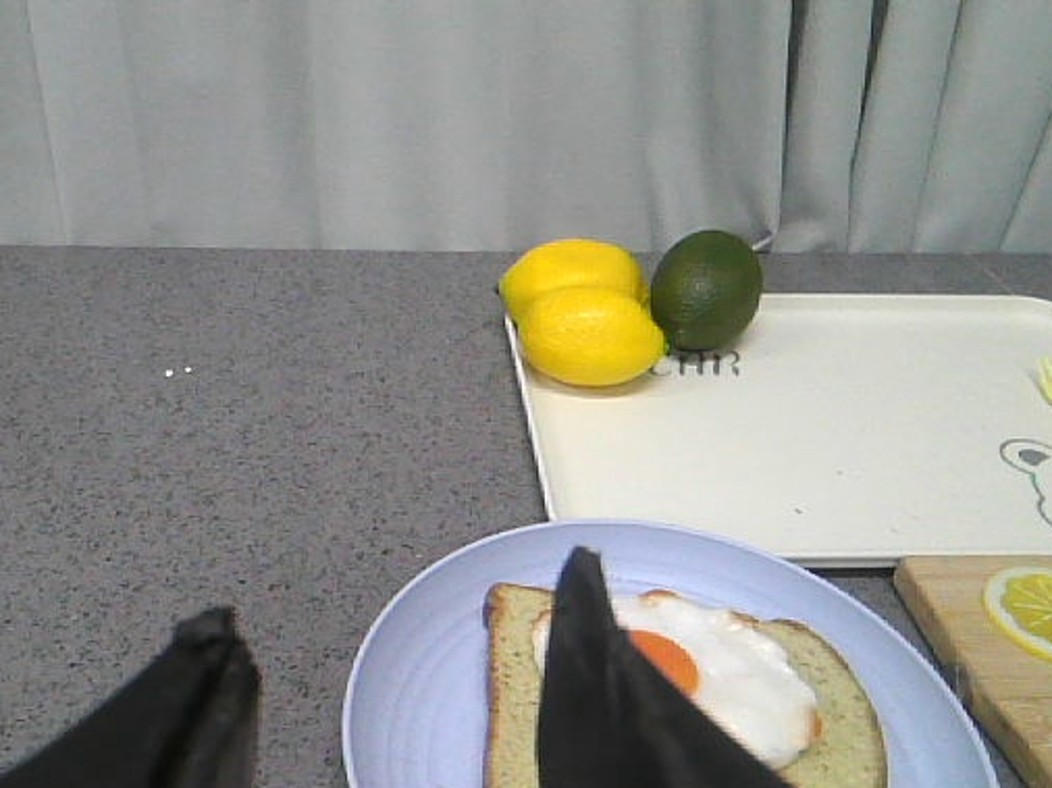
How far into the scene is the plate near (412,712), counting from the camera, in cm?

38.7 cm.

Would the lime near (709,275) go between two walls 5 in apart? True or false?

True.

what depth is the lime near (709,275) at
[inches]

23.9 in.

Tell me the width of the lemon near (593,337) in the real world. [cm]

5.6 cm.

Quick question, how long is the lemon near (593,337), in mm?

80 mm.

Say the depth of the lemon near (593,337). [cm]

57.1 cm.

